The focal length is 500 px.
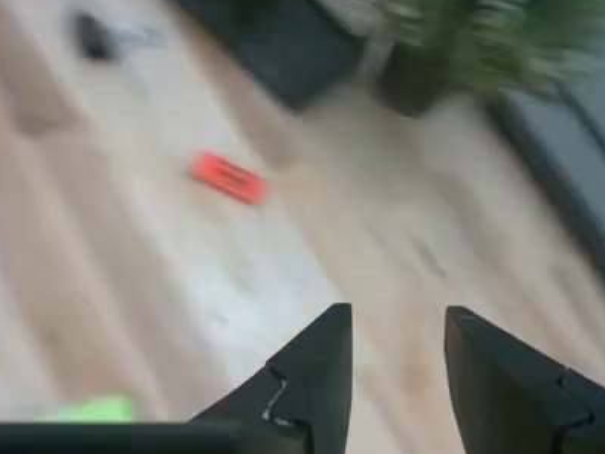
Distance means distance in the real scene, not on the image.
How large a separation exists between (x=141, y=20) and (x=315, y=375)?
0.385 metres

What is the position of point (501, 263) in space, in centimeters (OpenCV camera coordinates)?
(16.6, 3.1, 39.7)

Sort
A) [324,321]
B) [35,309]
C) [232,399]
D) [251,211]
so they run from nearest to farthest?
[232,399] → [324,321] → [35,309] → [251,211]

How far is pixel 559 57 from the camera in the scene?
28.9 centimetres

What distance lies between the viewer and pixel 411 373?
0.341m

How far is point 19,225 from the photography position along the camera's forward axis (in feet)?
1.024

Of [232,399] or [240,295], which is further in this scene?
[240,295]

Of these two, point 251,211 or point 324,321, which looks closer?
point 324,321

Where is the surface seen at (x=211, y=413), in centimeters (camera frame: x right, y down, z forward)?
(-1.1, 2.3, 6.2)

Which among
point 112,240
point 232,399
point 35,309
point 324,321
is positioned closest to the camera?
point 232,399

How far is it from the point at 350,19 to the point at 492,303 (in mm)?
270

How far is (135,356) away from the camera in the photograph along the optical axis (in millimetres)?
300

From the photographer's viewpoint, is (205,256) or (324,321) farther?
(205,256)

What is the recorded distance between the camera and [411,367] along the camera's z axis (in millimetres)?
343

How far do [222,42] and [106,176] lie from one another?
0.467 feet

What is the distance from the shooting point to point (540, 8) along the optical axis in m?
0.269

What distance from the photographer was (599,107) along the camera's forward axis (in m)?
1.881

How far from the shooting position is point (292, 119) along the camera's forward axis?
39.5cm

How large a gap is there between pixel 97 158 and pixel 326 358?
304 millimetres

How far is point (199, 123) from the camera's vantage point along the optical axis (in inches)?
14.62

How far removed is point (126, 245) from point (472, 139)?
0.994ft

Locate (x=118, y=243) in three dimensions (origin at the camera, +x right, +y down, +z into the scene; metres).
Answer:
(-0.114, 0.011, 0.324)

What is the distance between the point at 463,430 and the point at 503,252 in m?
0.343
